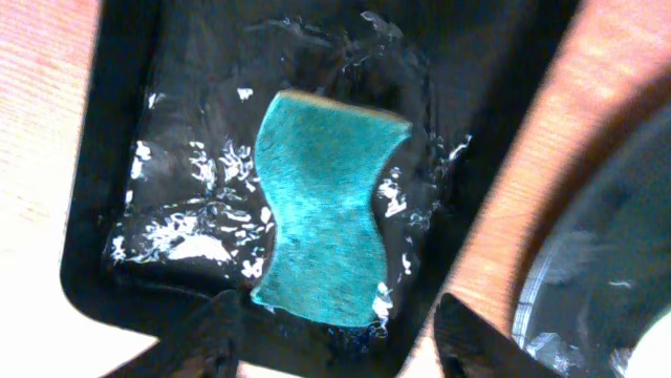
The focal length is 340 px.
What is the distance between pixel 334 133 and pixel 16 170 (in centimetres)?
18.8

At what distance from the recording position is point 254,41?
0.177 m

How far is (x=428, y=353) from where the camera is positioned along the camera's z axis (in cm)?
23.4

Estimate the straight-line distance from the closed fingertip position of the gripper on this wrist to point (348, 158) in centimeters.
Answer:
8.6

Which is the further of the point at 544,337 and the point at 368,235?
the point at 544,337

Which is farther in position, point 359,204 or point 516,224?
point 516,224

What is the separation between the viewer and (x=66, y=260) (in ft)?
0.550

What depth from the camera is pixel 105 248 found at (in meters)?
0.195

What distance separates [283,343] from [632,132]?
23.8 cm

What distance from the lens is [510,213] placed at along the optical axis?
0.207 m

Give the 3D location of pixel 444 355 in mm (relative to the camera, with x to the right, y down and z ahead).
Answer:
(28, 43, 88)

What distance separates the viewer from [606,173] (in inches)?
7.57

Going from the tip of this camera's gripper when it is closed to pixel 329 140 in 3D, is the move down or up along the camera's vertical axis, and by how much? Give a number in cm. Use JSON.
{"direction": "up", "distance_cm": 5.7}

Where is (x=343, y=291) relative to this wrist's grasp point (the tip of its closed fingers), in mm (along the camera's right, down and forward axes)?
(4, 20, 85)

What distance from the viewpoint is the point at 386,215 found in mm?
203

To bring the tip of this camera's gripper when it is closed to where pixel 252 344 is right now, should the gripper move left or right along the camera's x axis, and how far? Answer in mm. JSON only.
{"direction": "left", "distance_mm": 47}

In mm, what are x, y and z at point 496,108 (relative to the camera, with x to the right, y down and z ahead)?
(84, -43, 179)

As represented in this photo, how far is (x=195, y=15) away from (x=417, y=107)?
0.414 feet

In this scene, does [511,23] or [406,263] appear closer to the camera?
[511,23]

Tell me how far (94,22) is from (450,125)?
0.197 meters

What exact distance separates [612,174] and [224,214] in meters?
0.227

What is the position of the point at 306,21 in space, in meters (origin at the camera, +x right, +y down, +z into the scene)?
(-0.016, -0.087, 0.175)

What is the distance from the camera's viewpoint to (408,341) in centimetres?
19.1

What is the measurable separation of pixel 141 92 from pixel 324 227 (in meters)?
0.120

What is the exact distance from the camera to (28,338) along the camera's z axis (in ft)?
0.736
